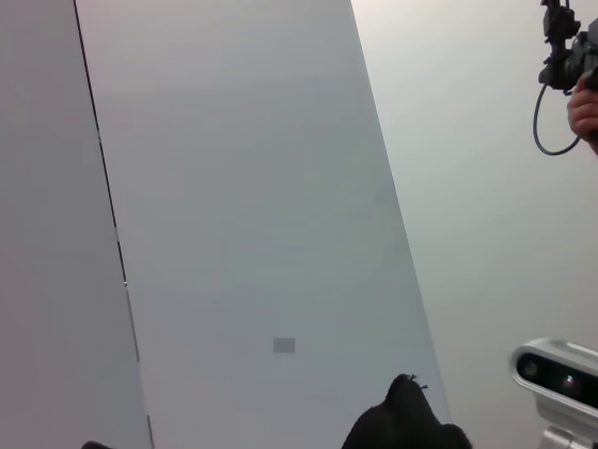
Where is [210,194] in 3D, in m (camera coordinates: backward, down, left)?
(-0.874, -0.041, 0.118)

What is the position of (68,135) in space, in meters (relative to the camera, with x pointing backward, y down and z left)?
(-0.796, -0.109, 0.280)

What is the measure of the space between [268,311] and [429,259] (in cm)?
92.2

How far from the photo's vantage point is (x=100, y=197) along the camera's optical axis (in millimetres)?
833

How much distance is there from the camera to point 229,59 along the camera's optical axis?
905 millimetres

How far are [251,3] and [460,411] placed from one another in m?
1.197

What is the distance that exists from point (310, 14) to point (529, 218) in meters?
0.852

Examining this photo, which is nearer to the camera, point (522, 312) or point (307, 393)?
point (307, 393)

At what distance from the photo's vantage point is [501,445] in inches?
63.71

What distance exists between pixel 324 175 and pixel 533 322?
2.903 ft

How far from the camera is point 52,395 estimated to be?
26.33 inches

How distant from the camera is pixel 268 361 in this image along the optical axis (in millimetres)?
850

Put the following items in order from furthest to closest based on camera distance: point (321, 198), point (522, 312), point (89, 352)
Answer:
point (522, 312) > point (321, 198) > point (89, 352)

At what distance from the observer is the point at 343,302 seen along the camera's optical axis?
0.874 metres

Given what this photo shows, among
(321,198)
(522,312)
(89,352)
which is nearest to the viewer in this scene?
(89,352)

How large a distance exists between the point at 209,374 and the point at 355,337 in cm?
19.7

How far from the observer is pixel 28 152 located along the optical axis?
2.347 feet

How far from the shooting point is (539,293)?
153.4cm

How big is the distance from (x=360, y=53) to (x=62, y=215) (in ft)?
1.529

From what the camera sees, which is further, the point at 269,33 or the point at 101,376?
the point at 269,33

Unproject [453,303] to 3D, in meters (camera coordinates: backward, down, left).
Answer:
(-1.665, 0.201, -0.394)

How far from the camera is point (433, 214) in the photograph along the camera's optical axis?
1.686 m

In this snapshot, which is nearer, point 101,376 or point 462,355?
point 101,376
